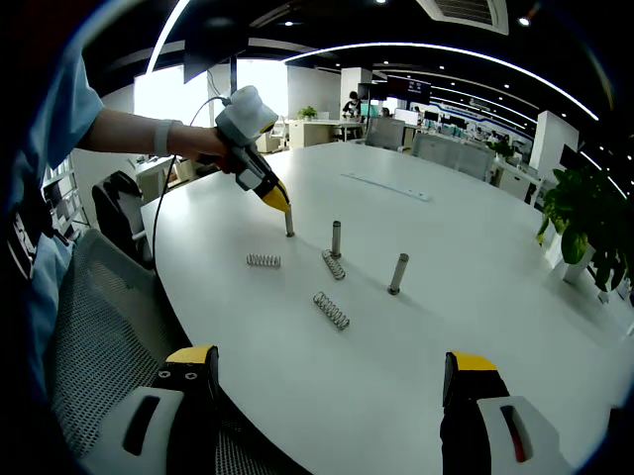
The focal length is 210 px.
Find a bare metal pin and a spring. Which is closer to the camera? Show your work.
Bare metal pin: at (394, 287), depth ≈ 25.8 cm
Spring: at (335, 316), depth ≈ 23.1 cm
Depths: 23.1 < 25.8
Closer to the camera: spring
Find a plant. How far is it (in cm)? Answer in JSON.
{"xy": [309, 111], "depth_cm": 364.2}
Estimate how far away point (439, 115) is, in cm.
402.2
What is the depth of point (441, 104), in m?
4.070
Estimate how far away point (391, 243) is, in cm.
35.1
